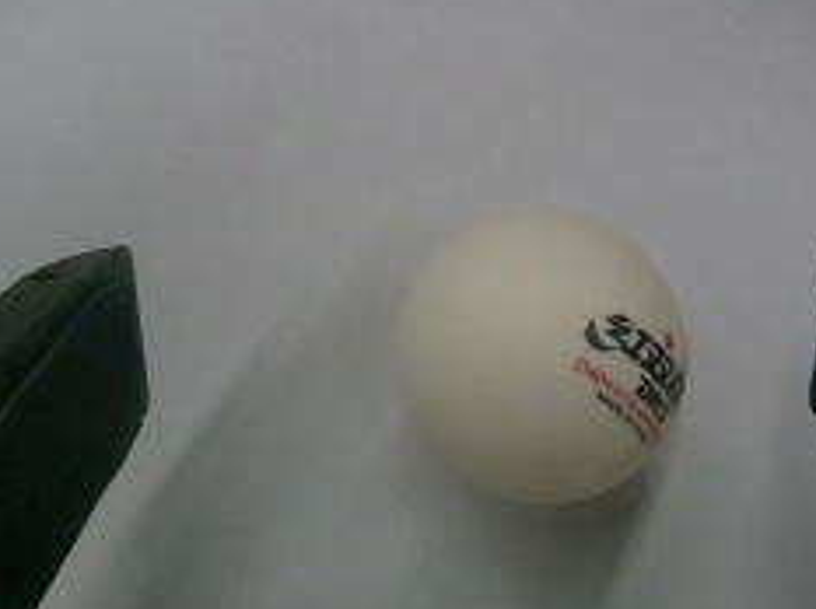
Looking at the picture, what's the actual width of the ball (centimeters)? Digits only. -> 3.6
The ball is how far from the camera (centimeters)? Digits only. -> 9.0
